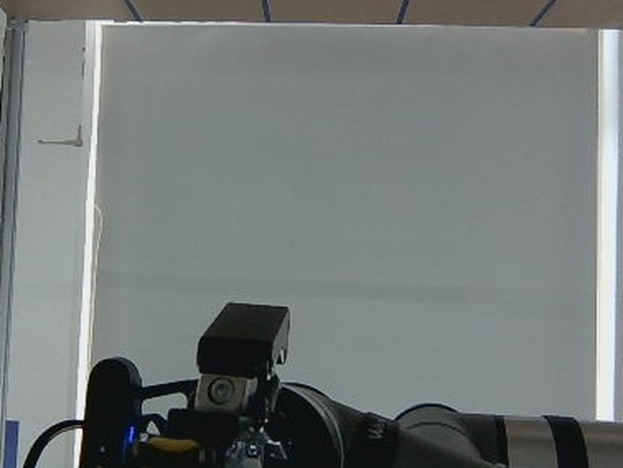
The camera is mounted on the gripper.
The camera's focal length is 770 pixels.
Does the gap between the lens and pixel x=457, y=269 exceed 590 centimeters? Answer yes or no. no
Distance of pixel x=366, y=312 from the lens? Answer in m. 2.550
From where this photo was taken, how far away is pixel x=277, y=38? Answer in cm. 258.5
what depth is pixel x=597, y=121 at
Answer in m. 2.569
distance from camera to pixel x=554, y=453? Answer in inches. 22.3
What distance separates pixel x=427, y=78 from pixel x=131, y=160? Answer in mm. 1034
